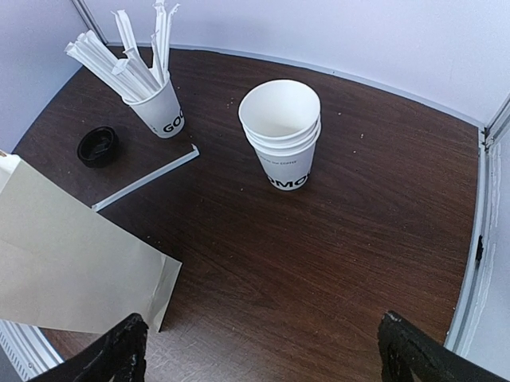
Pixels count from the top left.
**Question:** How far must I translate sideways so my jaws align with the loose wrapped straw at (143, 178)?
A) 8.0 inches to the left B) 8.0 inches to the right
**Answer:** A)

**Question:** What's the forward offset of the loose wrapped straw at (143, 178) from the fingertips along the tool axis?
A) 13.7 inches B) 6.6 inches
**Answer:** A)

